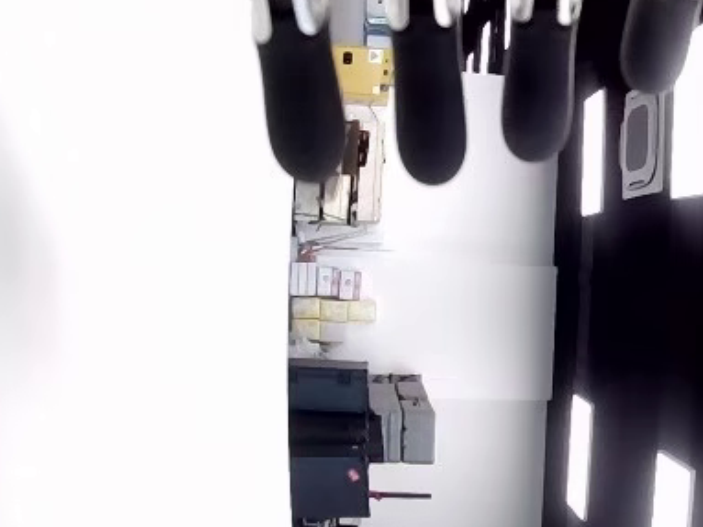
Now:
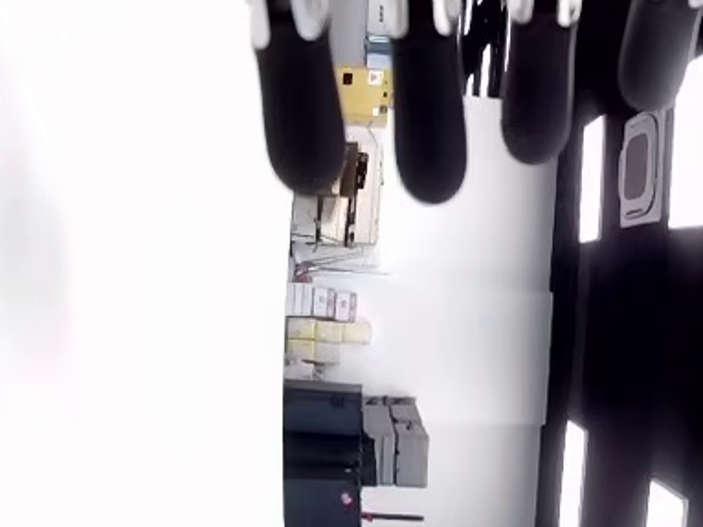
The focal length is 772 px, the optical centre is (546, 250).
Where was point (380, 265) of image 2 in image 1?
[384, 242]
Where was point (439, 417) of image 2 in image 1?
[445, 394]
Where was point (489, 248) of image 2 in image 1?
[492, 224]
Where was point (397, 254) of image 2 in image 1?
[400, 231]
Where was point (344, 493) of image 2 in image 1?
[351, 469]
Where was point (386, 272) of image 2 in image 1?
[390, 249]
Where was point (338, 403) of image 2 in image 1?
[344, 380]
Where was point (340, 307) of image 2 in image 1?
[344, 286]
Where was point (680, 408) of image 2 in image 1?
[685, 379]
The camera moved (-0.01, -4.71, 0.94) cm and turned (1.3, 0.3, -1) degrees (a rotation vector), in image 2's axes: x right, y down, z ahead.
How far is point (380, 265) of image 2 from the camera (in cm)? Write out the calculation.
Same point in image 1: (384, 242)
Lens distortion: small
Corrected for the turn = (384, 242) rotated by (-1.3, -0.3, 1) degrees = (380, 257)
Disparity in y = 257 − 265 = -8 px, too small to triangulate
Depth ≈ 441.0 cm
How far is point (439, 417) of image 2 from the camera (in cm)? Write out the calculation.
Same point in image 1: (445, 394)
Lens distortion: small
Corrected for the turn = (445, 394) rotated by (-1.3, -0.3, 1) degrees = (438, 410)
Disparity in y = 410 − 417 = -7 px, too small to triangulate
Depth ≈ 453.0 cm
